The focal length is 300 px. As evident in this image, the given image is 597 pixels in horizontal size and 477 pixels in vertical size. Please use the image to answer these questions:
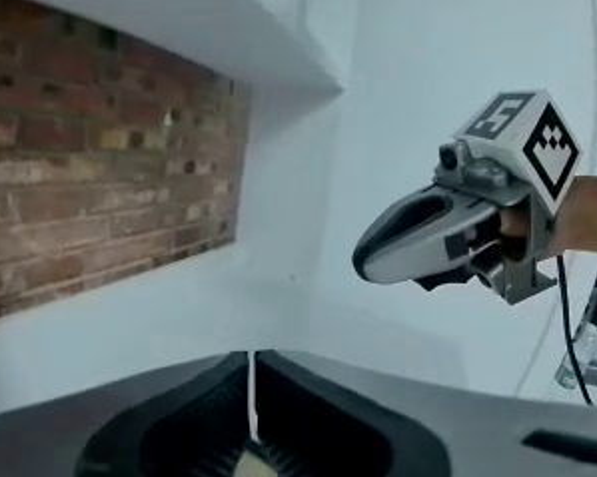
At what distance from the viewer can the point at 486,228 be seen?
221mm

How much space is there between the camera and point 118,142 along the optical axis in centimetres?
48.4

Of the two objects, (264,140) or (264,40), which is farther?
(264,140)

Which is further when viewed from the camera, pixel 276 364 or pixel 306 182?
pixel 306 182

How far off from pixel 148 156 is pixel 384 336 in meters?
0.70

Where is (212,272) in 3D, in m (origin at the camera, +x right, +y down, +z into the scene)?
(-0.216, 0.090, 0.747)

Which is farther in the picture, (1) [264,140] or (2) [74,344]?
(1) [264,140]

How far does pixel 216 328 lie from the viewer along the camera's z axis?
1.893 feet

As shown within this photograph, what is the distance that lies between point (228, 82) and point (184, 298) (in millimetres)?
586

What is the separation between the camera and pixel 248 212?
2.653ft

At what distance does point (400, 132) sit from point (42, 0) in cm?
69.2

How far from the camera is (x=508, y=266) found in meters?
0.24

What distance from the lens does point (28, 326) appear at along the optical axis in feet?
1.07

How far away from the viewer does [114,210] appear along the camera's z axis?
522 mm

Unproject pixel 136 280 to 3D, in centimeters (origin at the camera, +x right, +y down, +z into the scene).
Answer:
(-29.9, 8.5, 51.5)

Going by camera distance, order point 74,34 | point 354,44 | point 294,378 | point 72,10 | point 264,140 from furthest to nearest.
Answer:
point 264,140 > point 354,44 > point 74,34 > point 72,10 > point 294,378

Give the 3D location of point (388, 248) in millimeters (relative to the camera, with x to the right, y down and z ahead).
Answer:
(67, 8, 226)

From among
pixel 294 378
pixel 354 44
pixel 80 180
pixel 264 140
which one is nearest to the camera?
pixel 294 378

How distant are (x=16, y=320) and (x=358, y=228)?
682mm

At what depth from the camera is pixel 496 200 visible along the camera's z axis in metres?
0.20

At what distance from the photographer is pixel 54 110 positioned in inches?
13.77

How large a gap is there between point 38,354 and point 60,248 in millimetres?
184

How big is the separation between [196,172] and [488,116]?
2.158 feet
